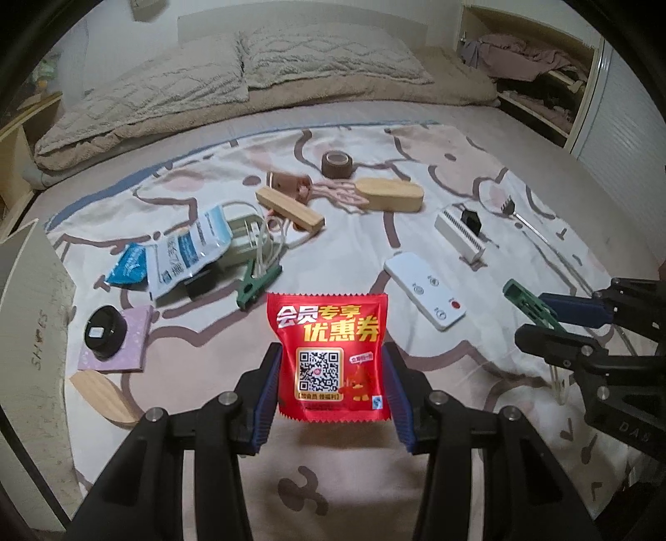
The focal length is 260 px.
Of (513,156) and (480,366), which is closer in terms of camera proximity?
(480,366)

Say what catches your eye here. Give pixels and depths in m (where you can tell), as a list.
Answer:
- red snack packet (332, 358): 0.117 m
- bed (416, 121)
- black puck (104, 331)
- oval wooden box (391, 194): 0.277 m
- wooden block (289, 208): 0.258 m
- cardboard box (29, 333)

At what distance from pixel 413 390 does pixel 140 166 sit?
60.9 cm

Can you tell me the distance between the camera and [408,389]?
8.3 centimetres

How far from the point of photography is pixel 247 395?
80 millimetres

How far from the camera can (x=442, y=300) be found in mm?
208

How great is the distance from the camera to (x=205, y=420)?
0.210 ft

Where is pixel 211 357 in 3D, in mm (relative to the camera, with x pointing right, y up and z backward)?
(-91, -55, -177)

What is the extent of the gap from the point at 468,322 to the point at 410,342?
2.44 inches

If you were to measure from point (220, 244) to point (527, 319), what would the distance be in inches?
11.97

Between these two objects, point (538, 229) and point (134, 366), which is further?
point (538, 229)

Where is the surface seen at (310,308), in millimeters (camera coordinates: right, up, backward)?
(-10, -11, -128)

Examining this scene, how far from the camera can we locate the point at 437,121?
0.57 metres

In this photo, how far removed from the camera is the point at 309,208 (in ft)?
0.84

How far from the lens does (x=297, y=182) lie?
27.4 cm

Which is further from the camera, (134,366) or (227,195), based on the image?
(227,195)

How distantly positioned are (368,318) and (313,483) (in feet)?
0.37

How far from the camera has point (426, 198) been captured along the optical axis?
1.004 ft
